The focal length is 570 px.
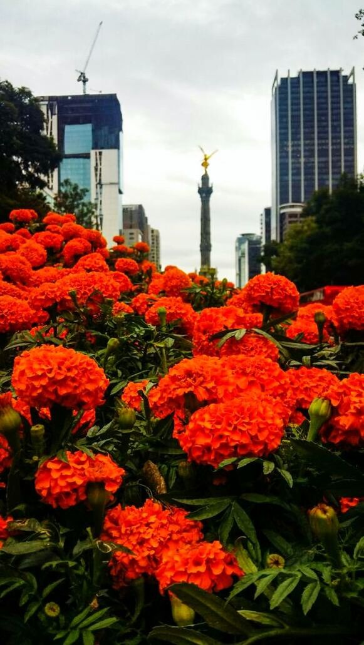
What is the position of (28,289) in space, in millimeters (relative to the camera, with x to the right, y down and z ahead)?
(-818, -174, 3033)

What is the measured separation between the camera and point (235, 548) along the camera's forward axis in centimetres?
118

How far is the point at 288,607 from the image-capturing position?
1077 millimetres

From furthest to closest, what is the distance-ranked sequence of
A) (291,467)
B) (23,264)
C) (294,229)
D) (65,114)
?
(65,114) → (294,229) → (23,264) → (291,467)

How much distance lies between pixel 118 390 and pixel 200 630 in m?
0.86

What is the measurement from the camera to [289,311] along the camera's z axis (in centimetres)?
237

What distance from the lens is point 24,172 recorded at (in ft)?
68.4

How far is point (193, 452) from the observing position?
126 cm

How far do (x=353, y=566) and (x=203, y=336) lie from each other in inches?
42.9

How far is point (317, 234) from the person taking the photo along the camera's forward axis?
1070 inches

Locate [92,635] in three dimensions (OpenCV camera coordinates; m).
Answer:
(-0.16, 0.57, 1.04)

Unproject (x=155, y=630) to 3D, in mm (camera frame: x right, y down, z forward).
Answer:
(-50, 574, 1061)

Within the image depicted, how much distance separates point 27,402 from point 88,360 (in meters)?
0.18

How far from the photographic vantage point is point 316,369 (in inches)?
67.9

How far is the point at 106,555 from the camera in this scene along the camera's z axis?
1.16 m

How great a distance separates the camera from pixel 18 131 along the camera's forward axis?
20.0 metres

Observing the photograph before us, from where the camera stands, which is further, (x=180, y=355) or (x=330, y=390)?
(x=180, y=355)

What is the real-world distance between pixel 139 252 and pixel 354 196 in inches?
868

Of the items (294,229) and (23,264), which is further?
(294,229)

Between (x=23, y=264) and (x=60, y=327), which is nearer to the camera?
(x=60, y=327)

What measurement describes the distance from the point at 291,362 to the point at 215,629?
101 centimetres

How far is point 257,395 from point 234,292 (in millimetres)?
2447

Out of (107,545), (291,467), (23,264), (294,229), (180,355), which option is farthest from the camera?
(294,229)
